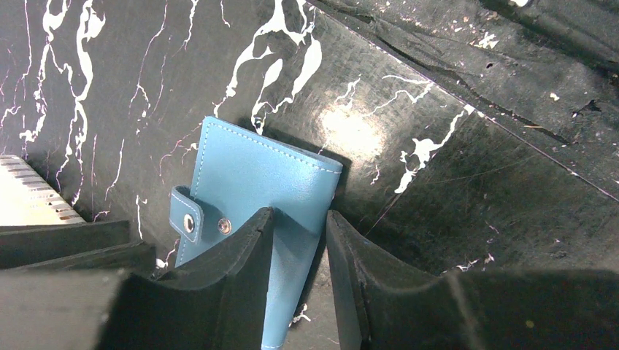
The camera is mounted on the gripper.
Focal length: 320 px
The surface at column 20, row 257 and the surface at column 128, row 111 are 4 inches apart.
Of the surface at column 598, row 29 and the surface at column 117, row 49, the camera is farther from the surface at column 117, row 49.
From the viewpoint of this photo, the surface at column 20, row 257 is 5 inches away.
The camera depth at the surface at column 180, row 146 is 7 inches.
From the lens, the surface at column 128, row 111 is about 8 inches away.
